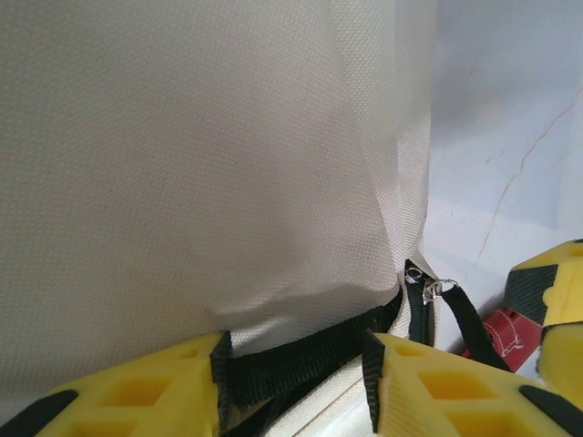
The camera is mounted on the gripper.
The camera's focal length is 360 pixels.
What distance is the strap @ column 301, row 355 from the camera at? -> 9.7 centimetres
What's the distance from my viewpoint to pixel column 186, row 241? -> 7.6 centimetres
Which is at a greater distance from the camera, pixel column 492, row 54 or pixel column 80, row 354? -> Pixel column 492, row 54
How far into the scene is pixel column 337, row 100, counting from the camera? -> 9.7 centimetres
What is the distance between the camera and pixel column 244, row 167? -> 8.0 centimetres
How far does the camera sit from pixel column 89, row 90? -> 6.5 centimetres
Give the depth of pixel column 230, row 227 relative to the camera. -> 8.1 centimetres
